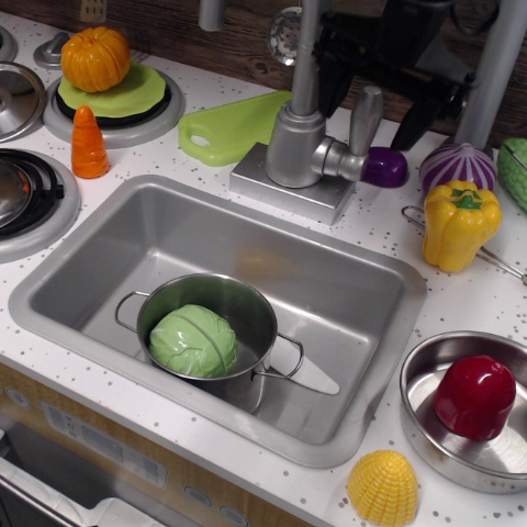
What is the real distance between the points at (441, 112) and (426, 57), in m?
0.036
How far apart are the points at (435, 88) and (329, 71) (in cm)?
6.6
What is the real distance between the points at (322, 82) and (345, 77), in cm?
1.8
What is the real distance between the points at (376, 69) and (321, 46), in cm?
3.9
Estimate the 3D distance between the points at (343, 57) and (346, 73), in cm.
2.4
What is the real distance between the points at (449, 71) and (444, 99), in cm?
1.6
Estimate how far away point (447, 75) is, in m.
0.396
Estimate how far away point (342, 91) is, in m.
0.463
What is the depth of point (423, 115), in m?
0.414
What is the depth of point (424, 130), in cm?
42.2
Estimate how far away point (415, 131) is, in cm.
42.6
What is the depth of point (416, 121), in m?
0.420
